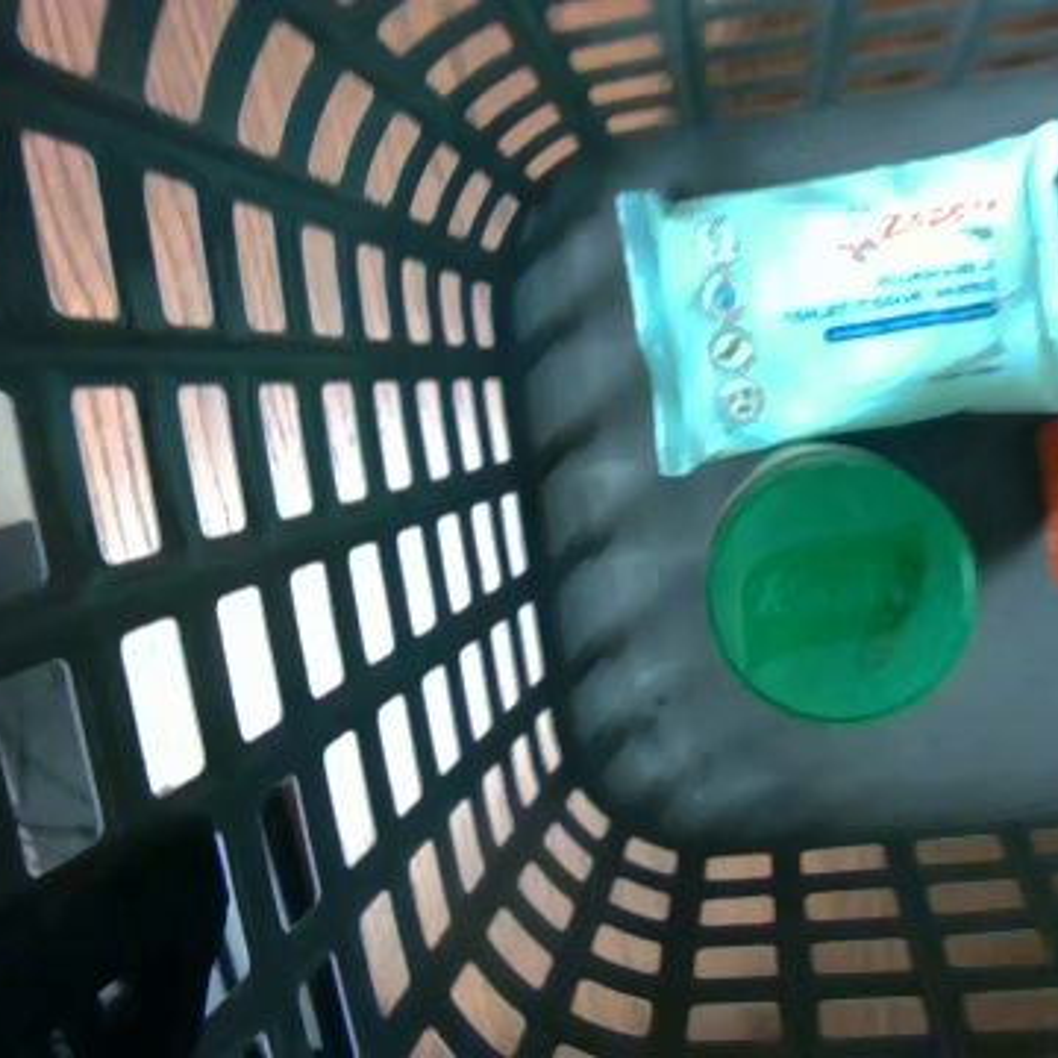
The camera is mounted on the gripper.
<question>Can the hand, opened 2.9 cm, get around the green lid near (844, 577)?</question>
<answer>no</answer>
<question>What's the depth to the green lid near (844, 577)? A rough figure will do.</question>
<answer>23 cm</answer>
